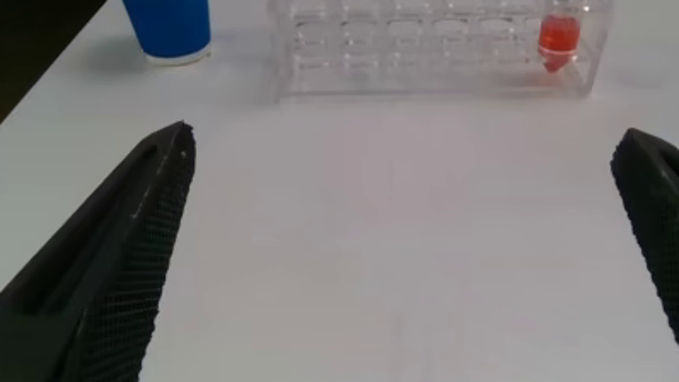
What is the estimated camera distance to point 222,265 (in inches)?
11.81

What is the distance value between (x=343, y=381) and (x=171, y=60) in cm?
31.7

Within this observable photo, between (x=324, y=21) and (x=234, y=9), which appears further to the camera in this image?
(x=234, y=9)

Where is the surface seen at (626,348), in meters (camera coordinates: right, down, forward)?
(0.132, 0.072, 0.252)

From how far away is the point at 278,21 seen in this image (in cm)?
37.6

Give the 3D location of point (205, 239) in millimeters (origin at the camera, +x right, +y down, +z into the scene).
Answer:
(-75, 27, 314)

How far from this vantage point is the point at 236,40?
49.3 centimetres

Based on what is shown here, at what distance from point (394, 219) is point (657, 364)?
5.77 inches

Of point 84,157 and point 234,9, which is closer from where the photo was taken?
point 84,157

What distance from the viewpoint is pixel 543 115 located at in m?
0.39

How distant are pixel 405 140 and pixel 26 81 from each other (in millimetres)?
1977

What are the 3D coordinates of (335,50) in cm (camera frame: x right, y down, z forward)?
(-0.3, -10.3, 39.9)

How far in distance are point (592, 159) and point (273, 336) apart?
23.3 centimetres

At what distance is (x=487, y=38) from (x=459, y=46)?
20 mm

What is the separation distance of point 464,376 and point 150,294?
0.607ft

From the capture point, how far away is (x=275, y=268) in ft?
0.97

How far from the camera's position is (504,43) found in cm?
39.4

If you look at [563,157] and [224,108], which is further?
[224,108]

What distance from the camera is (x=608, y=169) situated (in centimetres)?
34.5

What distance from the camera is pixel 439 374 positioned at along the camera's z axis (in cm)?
24.7

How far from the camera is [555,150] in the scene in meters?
0.36

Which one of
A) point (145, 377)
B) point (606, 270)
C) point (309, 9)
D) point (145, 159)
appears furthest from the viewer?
point (309, 9)

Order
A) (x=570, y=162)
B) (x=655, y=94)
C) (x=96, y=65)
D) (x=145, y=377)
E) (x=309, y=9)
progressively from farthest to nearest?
(x=96, y=65) → (x=655, y=94) → (x=309, y=9) → (x=570, y=162) → (x=145, y=377)
